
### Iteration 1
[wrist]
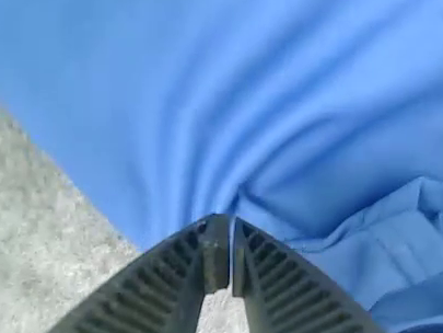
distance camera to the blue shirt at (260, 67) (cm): 17.0
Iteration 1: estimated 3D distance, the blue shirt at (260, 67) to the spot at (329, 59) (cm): 2.4

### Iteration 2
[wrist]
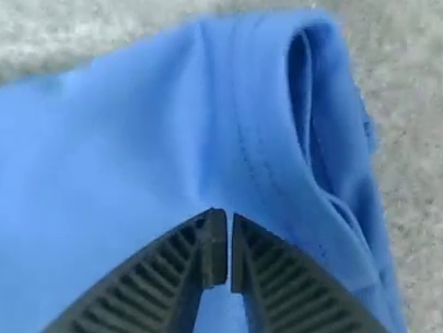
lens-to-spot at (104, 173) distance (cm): 14.1
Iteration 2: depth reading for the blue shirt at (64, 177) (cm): 14.1
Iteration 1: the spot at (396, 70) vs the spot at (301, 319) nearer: spot at (301, 319)
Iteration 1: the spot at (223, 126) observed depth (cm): 17.3
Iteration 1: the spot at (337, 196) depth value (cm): 16.8
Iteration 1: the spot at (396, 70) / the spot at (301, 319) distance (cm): 10.7
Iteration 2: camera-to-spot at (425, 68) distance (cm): 15.1
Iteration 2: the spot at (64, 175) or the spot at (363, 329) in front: spot at (363, 329)
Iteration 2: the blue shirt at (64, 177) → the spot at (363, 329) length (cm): 9.0
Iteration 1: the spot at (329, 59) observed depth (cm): 16.8
